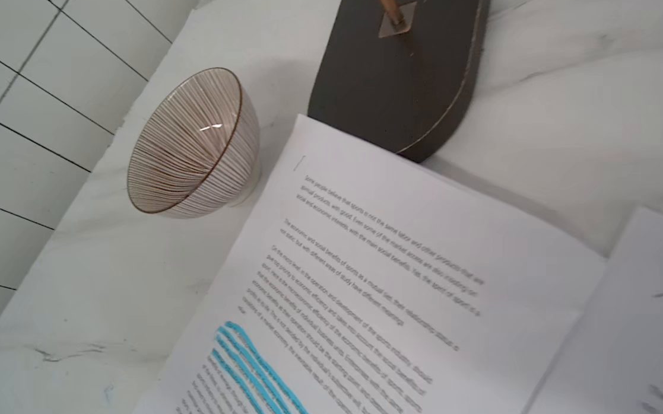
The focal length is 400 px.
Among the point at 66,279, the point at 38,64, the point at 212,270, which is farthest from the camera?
the point at 38,64

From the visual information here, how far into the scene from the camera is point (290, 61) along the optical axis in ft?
1.242

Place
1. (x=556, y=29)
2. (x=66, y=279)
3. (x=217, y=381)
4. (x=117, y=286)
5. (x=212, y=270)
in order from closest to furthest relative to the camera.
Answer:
(x=556, y=29) → (x=217, y=381) → (x=212, y=270) → (x=117, y=286) → (x=66, y=279)

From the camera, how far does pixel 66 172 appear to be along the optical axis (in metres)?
0.529

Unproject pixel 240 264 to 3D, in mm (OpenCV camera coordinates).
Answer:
(-67, 41, 302)

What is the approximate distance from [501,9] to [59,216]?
21.61 inches

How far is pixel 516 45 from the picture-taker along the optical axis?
25.0cm

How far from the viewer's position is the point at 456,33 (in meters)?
0.256

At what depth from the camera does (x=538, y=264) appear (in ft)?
0.622

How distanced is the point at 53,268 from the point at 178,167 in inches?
9.06

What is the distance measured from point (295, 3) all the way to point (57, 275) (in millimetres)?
365

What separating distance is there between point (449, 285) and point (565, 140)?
0.314ft

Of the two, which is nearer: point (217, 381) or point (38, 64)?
point (217, 381)

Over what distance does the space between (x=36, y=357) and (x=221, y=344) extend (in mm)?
243

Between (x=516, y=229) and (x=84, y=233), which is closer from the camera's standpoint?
(x=516, y=229)

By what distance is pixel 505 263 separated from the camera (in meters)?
0.199

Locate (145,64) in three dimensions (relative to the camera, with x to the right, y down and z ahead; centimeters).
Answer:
(-24.4, -17.5, 56.1)

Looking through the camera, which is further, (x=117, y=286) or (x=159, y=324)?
(x=117, y=286)

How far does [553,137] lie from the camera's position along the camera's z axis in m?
0.212

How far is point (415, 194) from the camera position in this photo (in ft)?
0.802

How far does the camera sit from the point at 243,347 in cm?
26.7

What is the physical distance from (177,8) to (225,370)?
19.06 inches

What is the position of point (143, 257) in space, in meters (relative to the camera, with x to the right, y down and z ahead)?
(-0.169, 0.044, 0.374)
